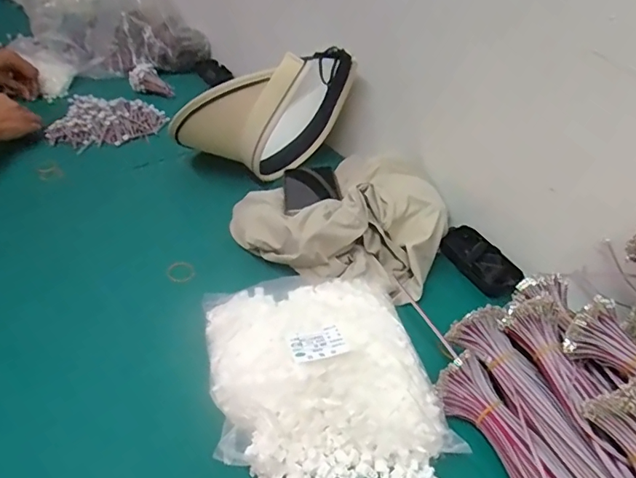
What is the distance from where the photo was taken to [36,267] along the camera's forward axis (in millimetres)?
771

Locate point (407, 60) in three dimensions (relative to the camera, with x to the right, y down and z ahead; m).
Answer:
(0.113, -0.223, 0.614)

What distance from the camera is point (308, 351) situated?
1.389ft

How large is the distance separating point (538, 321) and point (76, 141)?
2.469 ft

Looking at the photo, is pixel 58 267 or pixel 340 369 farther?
pixel 58 267

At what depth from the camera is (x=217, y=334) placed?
0.469 meters

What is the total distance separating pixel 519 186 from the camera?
1.841 feet

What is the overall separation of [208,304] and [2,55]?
698 mm

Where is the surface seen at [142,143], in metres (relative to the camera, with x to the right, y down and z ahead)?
(-0.291, -0.159, 0.814)

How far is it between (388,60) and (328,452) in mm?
479

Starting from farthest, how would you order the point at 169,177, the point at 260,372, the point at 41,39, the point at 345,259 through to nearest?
the point at 41,39 > the point at 169,177 > the point at 345,259 > the point at 260,372

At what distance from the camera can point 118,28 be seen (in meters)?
1.035

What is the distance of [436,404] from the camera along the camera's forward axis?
42.4 cm

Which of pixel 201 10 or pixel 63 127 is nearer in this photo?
pixel 63 127

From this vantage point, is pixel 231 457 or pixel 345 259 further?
pixel 345 259

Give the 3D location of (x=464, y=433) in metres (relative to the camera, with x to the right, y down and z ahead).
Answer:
(0.129, 0.170, 0.429)

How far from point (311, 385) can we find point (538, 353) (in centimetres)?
19.7

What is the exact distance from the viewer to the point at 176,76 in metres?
1.033

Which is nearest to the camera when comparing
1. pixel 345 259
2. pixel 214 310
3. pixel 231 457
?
pixel 231 457

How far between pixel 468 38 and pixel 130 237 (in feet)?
1.896

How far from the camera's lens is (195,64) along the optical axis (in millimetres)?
1028

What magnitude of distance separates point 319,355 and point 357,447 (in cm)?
8.0

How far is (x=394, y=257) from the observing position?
581 mm
